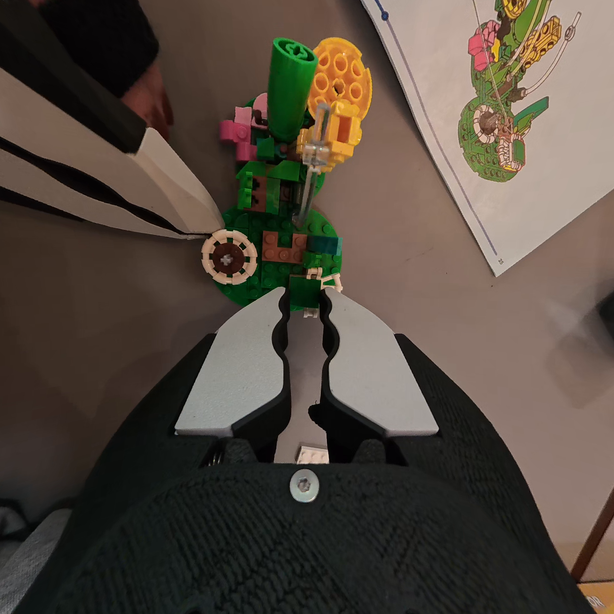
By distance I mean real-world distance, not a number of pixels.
### Give an estimate of the distance between the spot at (611, 66) and the spot at (444, 119).
About 100 mm, straight-line.

### What depth would a depth sensor at the camera report for the spot at (467, 201)?
158 mm from the camera.

### Tell me the distance from the viewpoint to the spot at (385, 74).
Estimated at 134 mm.

### How far apart, point to point, are the spot at (467, 201) and the spot at (385, 74)?
About 84 mm, straight-line.

### So which is further, the spot at (408, 488) or the spot at (393, 171)?
I'd go with the spot at (393, 171).

### how far between the spot at (393, 171) and the spot at (408, 488)
Close to 154 mm.

### Guess how far the spot at (611, 66) is from the lens.
About 145 mm.

